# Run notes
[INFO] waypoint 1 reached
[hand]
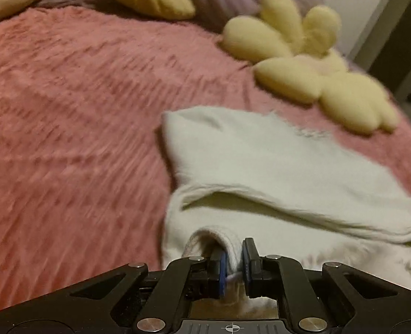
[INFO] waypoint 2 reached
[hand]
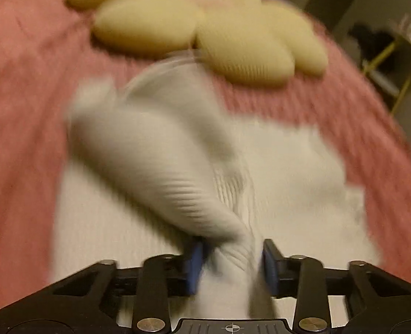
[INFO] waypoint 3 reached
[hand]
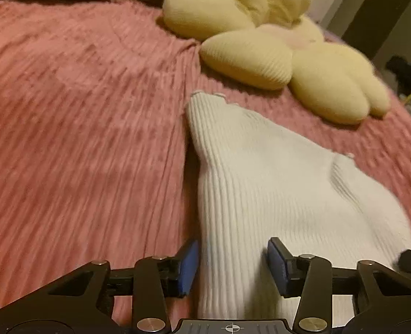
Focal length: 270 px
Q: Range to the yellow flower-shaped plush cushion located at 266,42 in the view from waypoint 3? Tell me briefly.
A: Somewhere near 0.41 metres.
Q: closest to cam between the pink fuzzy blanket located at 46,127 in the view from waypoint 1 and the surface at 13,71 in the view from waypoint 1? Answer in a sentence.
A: The pink fuzzy blanket located at 46,127 in the view from waypoint 1 is closer to the camera.
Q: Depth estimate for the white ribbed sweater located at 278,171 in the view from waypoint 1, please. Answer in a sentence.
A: That's 0.34 metres.
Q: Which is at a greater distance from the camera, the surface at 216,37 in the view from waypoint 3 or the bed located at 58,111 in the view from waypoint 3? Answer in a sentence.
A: I think the surface at 216,37 in the view from waypoint 3.
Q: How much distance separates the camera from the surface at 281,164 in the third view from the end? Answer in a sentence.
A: Its depth is about 0.35 metres.
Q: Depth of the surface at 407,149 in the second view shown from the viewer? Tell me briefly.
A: 0.45 metres.
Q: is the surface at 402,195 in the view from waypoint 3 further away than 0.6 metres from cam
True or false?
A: False.
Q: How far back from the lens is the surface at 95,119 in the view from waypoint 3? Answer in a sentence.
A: The camera is 0.28 metres from the surface at 95,119 in the view from waypoint 3.
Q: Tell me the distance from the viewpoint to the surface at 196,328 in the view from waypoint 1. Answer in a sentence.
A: I'd estimate 0.06 metres.
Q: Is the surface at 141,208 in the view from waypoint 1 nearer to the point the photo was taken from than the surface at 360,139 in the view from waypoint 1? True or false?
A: True.
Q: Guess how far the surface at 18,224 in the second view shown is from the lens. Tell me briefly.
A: About 0.17 metres from the camera.
